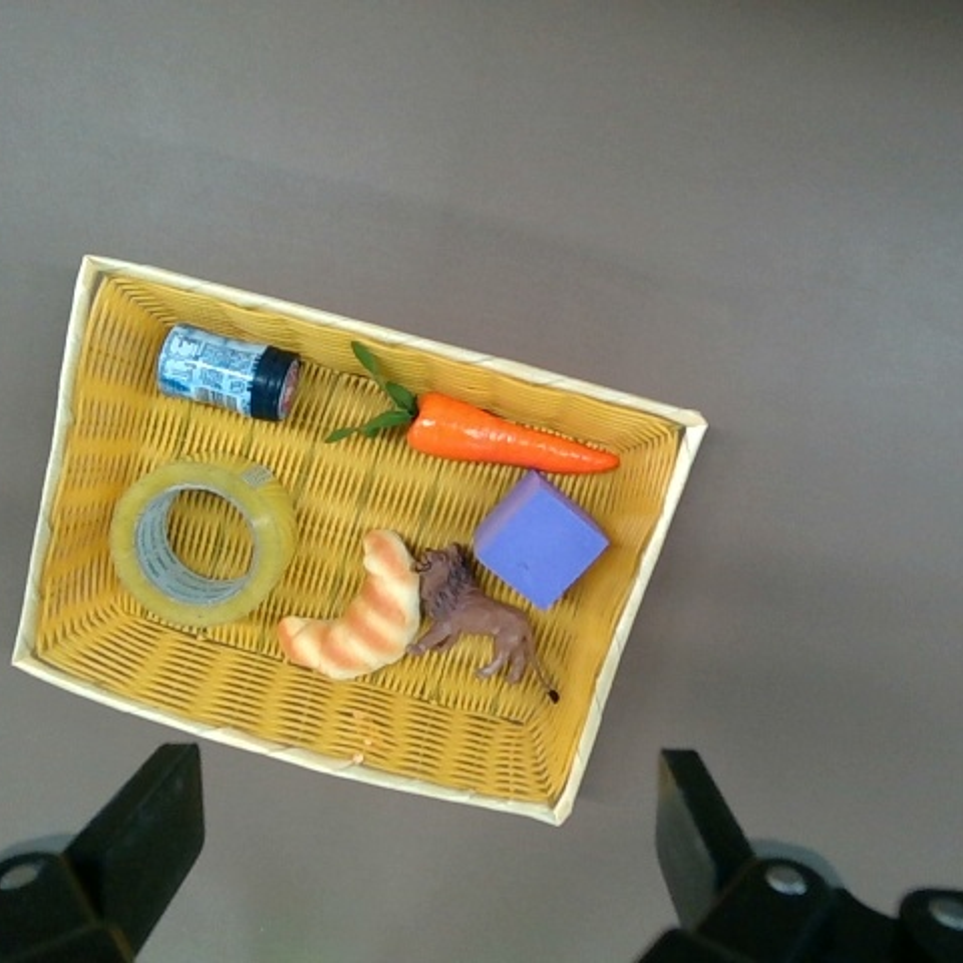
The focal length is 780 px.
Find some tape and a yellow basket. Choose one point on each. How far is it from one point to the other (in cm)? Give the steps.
Tape: at (183, 596), depth ≈ 52.2 cm
Yellow basket: at (424, 727), depth ≈ 55.9 cm
Difference across the image ≈ 18.8 cm
Depth difference = 55.9 − 52.2 = 3.7 cm
Distance = √(difference across the image² + depth difference²) = √(18.8² + 3.7²) = 19.2 cm
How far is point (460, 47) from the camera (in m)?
0.506
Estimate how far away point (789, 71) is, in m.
0.506
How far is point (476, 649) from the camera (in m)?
0.564
